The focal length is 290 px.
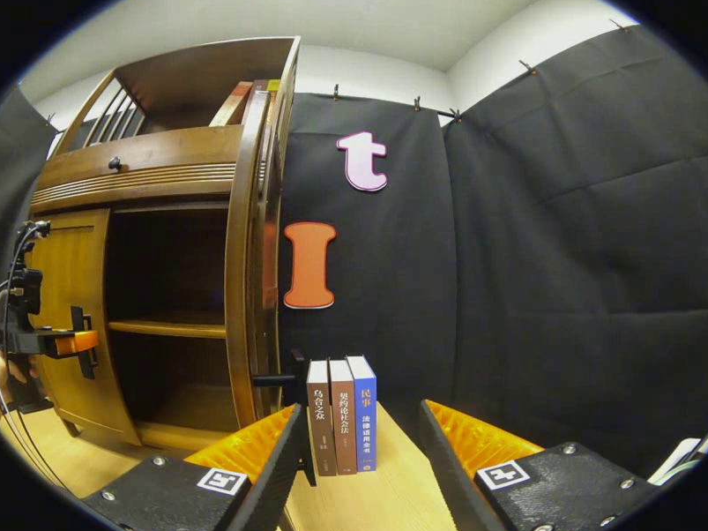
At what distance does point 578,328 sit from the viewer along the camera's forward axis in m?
0.551

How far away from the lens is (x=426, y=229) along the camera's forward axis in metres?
1.010

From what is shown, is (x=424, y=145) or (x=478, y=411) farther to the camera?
(x=424, y=145)

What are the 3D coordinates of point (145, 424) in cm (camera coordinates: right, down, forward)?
(-47.2, 40.1, 40.3)

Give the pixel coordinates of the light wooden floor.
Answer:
[357, 513]

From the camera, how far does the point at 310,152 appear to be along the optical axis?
3.187 feet

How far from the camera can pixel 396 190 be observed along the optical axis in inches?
39.94

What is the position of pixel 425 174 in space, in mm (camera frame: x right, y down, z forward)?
(285, -415, 1050)

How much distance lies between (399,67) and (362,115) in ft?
4.979

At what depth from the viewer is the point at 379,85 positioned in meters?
1.758

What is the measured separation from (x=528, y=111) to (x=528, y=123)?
0.209 ft

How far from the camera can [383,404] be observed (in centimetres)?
90.8

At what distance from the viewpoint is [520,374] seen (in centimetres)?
70.0

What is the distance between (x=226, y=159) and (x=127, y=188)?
7.57 inches

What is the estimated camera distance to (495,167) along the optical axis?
2.975 ft

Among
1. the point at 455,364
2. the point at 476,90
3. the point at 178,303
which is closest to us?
the point at 178,303

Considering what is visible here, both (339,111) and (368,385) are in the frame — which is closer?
(368,385)

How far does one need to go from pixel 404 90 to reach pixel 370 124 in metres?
1.212
